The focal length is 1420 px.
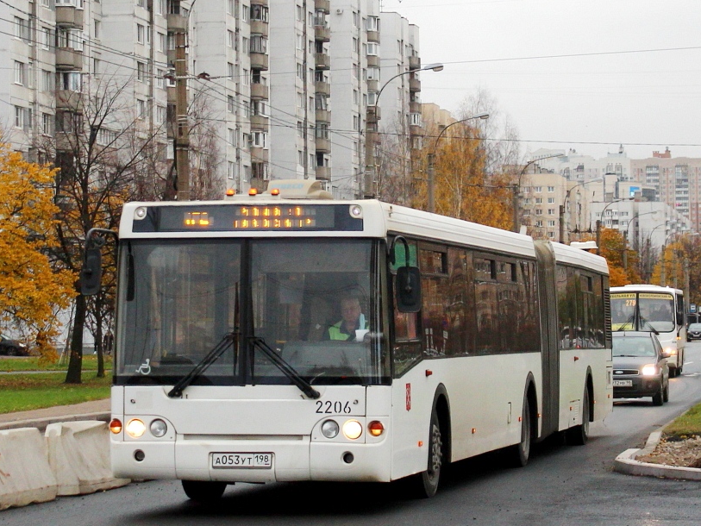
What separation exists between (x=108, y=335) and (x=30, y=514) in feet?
100

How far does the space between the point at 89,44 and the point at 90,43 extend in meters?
0.06

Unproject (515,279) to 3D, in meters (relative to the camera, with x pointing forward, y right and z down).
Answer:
(16.18, 1.88, 0.19)

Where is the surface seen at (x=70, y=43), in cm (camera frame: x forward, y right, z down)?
(7172, -1426, -1116)

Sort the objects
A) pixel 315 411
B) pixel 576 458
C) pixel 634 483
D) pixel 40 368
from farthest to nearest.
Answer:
pixel 40 368, pixel 576 458, pixel 634 483, pixel 315 411

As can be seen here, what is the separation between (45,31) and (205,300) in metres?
61.2

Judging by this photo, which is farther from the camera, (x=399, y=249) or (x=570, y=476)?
(x=570, y=476)

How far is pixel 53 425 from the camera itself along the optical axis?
12882mm

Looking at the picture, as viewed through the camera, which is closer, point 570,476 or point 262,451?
point 262,451

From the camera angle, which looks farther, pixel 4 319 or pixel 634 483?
pixel 4 319

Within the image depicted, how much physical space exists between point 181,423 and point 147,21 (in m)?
68.1

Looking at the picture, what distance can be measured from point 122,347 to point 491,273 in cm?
506

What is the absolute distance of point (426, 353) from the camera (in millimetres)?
12403

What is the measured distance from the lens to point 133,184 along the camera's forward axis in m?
46.0

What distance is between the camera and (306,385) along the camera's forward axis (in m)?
11.0

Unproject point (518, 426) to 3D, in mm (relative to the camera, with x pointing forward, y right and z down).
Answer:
(15974, 1886, 1833)

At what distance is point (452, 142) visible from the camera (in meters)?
76.8

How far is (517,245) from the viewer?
16549 millimetres

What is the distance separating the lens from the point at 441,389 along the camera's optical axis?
1281 cm

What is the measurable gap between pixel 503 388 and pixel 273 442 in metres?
4.73

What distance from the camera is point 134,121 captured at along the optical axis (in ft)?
140

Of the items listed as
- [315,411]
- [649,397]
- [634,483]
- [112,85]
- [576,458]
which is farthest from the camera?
[112,85]

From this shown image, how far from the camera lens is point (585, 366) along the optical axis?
20.1 metres
